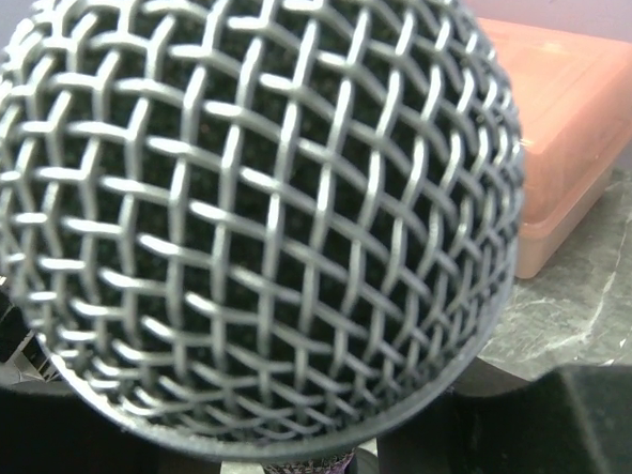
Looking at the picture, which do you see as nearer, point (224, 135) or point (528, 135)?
point (224, 135)

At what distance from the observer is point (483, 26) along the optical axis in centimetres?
55.5

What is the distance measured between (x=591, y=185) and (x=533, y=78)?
0.437 ft

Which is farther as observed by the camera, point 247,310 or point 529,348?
point 529,348

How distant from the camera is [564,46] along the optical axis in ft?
1.57

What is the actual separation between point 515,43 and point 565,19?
0.10 metres

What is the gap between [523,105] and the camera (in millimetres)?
439

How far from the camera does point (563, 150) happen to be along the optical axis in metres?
0.43

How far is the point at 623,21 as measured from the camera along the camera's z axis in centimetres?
50.6

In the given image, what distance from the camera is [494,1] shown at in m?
0.60

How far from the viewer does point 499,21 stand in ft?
1.80

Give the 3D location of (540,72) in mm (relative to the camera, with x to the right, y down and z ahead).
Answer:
(228, -167, 463)

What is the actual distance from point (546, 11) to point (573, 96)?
19.6 cm

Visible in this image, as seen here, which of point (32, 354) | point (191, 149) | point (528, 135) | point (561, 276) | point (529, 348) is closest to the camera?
point (191, 149)

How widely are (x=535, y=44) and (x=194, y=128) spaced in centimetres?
55.4

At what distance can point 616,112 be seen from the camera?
474 millimetres

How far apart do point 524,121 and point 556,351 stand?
0.25 metres

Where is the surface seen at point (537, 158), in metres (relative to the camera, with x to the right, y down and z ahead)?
(0.202, -0.071, 0.419)

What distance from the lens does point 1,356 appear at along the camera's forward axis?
0.13m

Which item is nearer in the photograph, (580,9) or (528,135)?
(528,135)

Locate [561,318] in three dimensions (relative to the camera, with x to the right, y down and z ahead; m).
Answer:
(0.275, 0.091, 0.513)

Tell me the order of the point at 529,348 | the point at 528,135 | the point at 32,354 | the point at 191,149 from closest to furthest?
the point at 191,149, the point at 32,354, the point at 528,135, the point at 529,348

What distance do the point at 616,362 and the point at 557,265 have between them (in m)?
0.13
